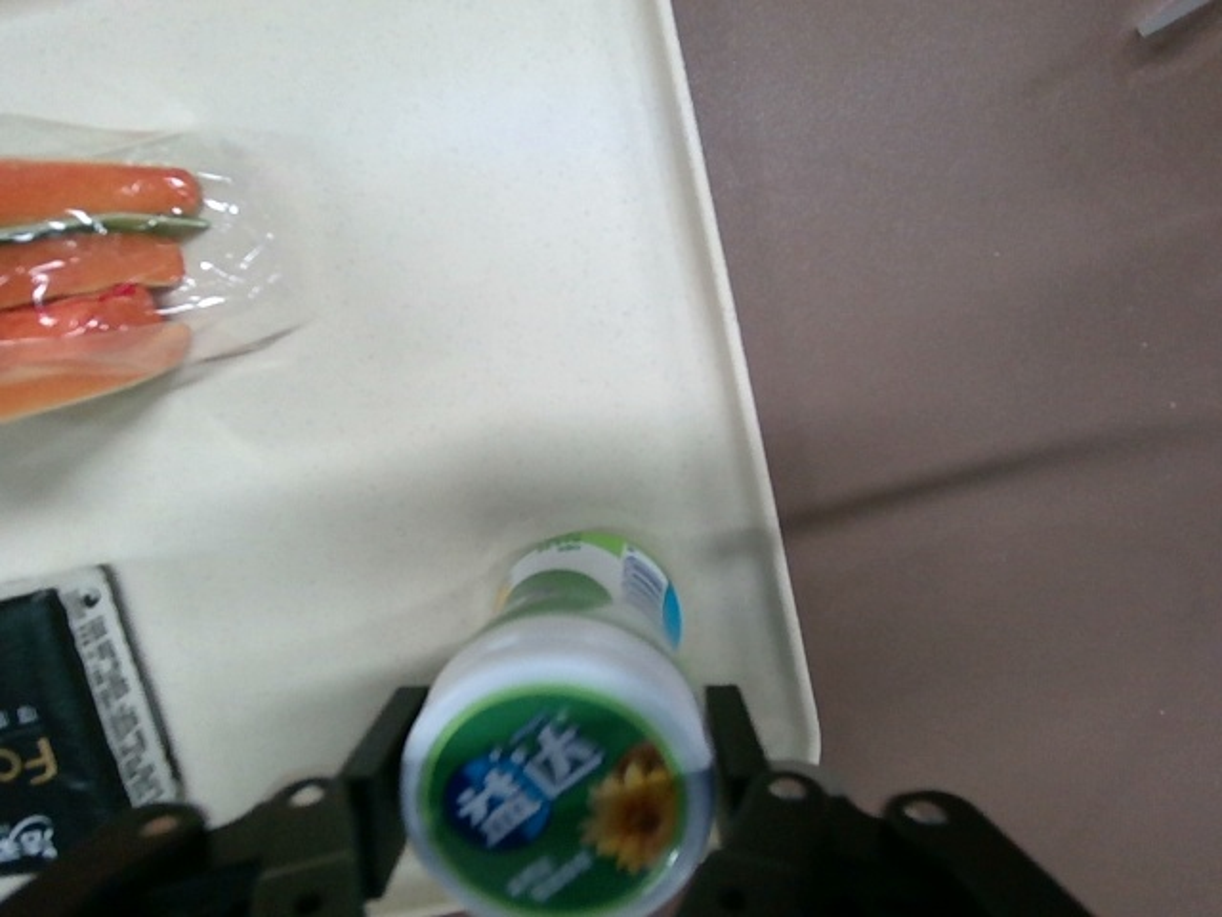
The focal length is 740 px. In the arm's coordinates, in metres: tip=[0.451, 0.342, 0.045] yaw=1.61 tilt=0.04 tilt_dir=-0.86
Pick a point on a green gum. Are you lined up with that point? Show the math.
Green gum: pixel (558, 776)
Spot straight below the gripper: (573, 712)
Gap right in the image ~ 0.001 m
Gap up in the image ~ 0.005 m (as if seen from straight overhead; perspective puts the point's pixel below the landing spot)
Image right, in the arm's axes = (cos(yaw), sin(yaw)) = (cos(1.61), sin(1.61)) = (-0.039, 0.999)
Image up, in the arm's axes = (-sin(yaw), cos(yaw)) = (-0.999, -0.039)
Move = gap right * image right + gap up * image up = 0.001 * (-0.039, 0.999) + 0.005 * (-0.999, -0.039) = (-0.005, 0.001) m
Target = tip + move = (0.451, 0.342) + (-0.005, 0.001) = (0.446, 0.343) m
Distance to move = sqrt((-0.005)**2 + 0.001**2) = 0.005 m
Lined up (within 0.02 m)? 0.005 < 0.02, so yes
